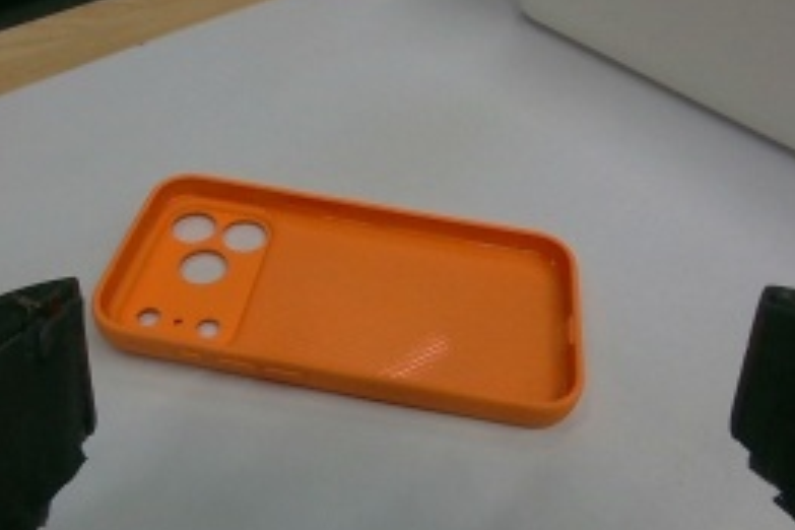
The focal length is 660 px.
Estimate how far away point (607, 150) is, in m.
0.28
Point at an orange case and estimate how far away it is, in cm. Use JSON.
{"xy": [376, 303], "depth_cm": 22.4}
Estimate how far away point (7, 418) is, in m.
0.07
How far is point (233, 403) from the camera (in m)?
0.20
